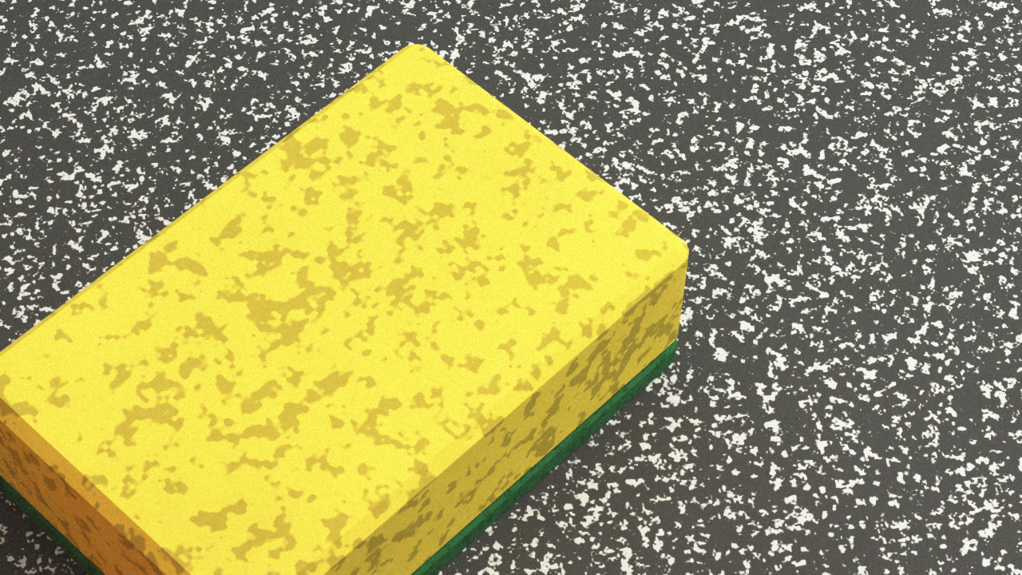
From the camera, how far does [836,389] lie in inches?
16.37

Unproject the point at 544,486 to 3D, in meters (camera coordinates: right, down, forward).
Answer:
(0.006, 0.033, 0.404)

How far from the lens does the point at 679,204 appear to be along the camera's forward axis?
43.8cm

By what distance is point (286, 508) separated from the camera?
14.26 inches

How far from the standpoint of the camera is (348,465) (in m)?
0.367

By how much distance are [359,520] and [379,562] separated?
1.3 cm

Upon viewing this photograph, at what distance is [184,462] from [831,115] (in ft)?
0.492

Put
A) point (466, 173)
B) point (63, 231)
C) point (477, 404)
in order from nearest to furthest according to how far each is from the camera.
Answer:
point (477, 404) → point (466, 173) → point (63, 231)

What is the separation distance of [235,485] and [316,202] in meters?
0.055

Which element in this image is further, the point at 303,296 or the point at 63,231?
the point at 63,231

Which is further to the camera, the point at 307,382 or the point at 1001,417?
the point at 1001,417

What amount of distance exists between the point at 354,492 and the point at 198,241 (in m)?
0.054

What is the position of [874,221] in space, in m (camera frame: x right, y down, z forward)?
(0.066, -0.012, 0.437)

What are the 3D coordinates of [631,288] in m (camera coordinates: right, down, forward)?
(0.019, 0.000, 0.387)

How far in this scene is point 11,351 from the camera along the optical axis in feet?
1.239

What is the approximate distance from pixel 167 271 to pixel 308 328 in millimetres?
26

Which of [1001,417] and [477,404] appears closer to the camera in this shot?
[477,404]

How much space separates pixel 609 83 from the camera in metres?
0.455

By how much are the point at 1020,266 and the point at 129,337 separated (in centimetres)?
16.0

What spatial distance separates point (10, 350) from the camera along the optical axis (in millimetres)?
378

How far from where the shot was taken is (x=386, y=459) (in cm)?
36.8

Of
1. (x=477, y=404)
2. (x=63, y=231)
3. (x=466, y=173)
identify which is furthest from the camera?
(x=63, y=231)

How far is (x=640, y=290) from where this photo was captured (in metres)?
0.388
